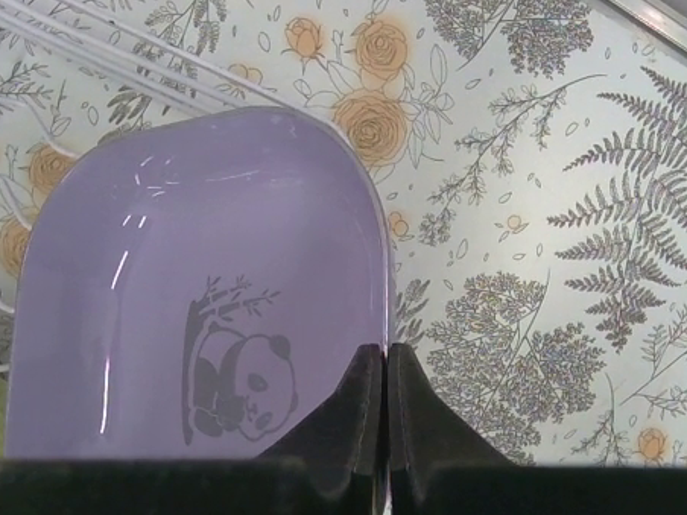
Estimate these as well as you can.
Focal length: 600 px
Comparing point (x=405, y=94) and the lilac dish @ (x=195, y=292), the more distant object is point (x=405, y=94).
Point (x=557, y=204) lies at roughly 32.1cm from the camera.
The distance between the camera and point (x=645, y=395) comes out to 33.6cm.
The camera is separated from point (x=674, y=284) by 32.8cm.
Point (x=476, y=84) appears at a camera distance of 31.3cm.
